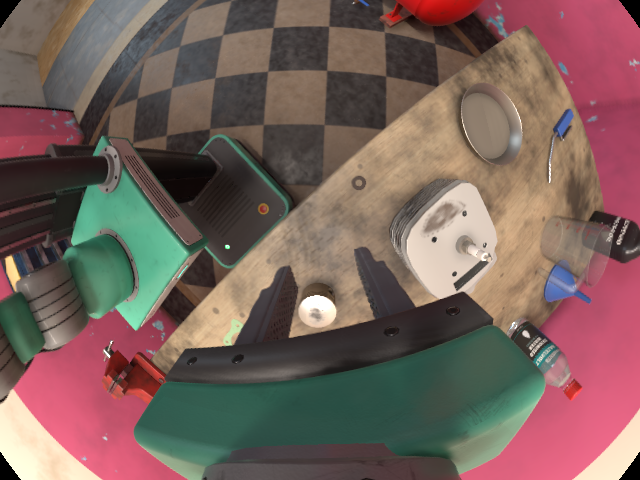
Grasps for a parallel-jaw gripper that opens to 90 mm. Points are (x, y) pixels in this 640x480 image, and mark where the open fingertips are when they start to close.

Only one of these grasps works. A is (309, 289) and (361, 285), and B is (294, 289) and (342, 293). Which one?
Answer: B

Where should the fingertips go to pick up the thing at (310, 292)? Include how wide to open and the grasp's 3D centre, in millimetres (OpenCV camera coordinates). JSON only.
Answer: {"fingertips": [[293, 300], [341, 303]], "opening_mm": 76, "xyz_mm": [-3, 98, 352]}

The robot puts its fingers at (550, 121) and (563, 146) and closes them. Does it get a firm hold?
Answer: Yes

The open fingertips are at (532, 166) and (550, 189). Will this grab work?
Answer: No

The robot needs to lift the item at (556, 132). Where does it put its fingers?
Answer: [[551, 115], [568, 142]]

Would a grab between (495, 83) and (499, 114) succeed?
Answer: Yes

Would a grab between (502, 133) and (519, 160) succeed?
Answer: Yes

